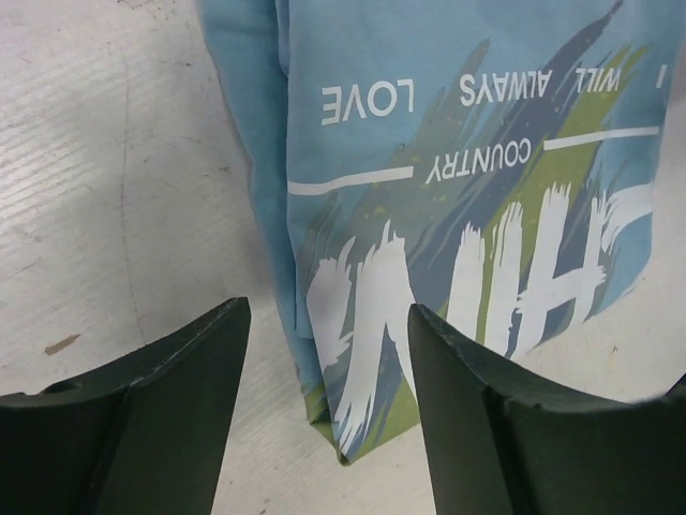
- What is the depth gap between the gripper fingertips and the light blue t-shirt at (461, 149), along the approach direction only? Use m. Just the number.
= 0.079
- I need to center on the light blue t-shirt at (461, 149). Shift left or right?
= right
